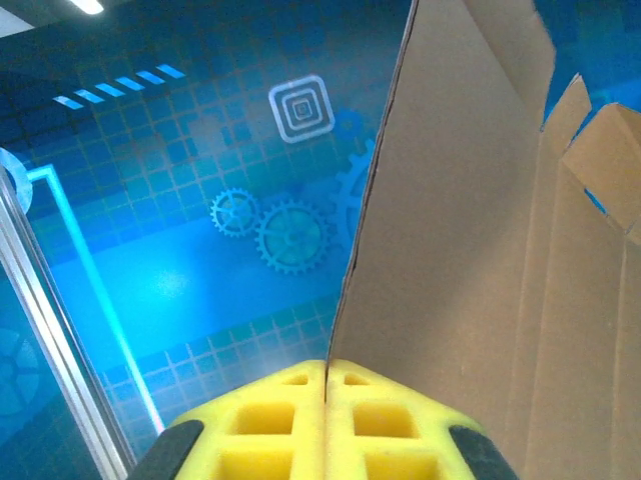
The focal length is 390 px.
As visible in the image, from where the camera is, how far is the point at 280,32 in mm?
599

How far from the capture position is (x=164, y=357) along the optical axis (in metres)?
0.65

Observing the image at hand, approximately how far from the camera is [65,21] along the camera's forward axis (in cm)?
56.5

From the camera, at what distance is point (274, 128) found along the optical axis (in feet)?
2.03

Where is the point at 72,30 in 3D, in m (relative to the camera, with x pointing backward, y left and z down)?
(-0.567, 0.364, -0.308)

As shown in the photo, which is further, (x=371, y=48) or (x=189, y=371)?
(x=189, y=371)

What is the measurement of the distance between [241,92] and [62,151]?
0.29 metres

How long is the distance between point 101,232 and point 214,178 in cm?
19.8

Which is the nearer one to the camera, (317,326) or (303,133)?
(303,133)

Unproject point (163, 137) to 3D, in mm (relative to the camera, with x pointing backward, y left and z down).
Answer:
(-604, 244, -159)

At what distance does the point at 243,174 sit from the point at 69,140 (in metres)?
0.27

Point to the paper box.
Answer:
[461,250]

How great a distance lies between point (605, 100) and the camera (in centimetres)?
65.3

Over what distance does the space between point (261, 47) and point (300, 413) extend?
0.63m

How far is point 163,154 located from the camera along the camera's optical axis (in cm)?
60.7

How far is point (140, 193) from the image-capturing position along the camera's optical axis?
0.61m

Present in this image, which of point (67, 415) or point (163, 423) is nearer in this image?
point (67, 415)

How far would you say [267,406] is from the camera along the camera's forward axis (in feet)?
0.23
